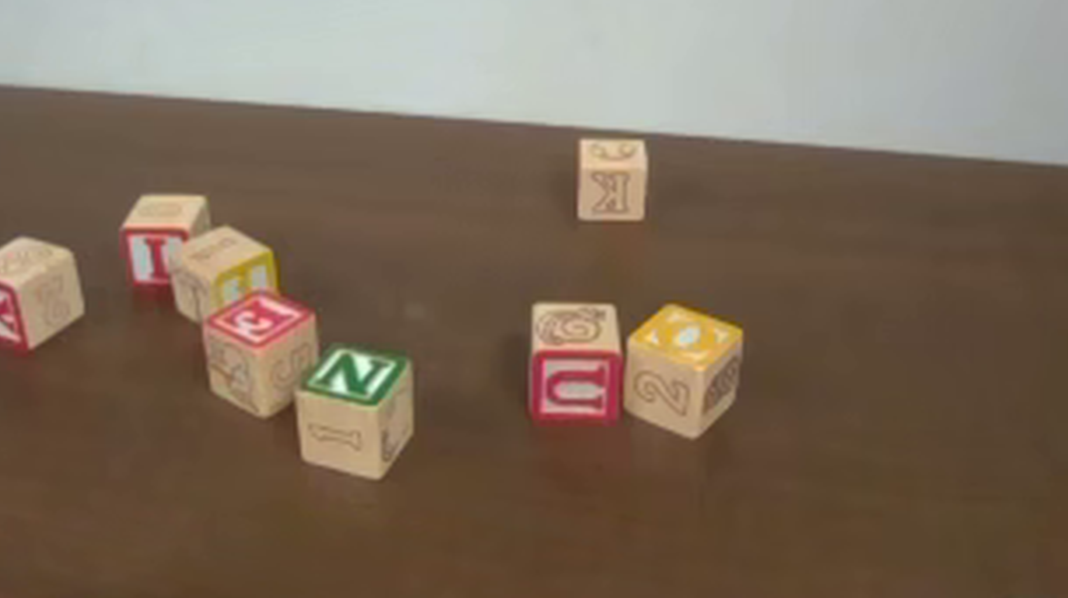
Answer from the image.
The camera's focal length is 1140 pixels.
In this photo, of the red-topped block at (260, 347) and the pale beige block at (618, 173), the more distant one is the pale beige block.
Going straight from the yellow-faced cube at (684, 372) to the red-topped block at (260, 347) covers 6 in.
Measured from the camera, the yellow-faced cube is 15 in away.
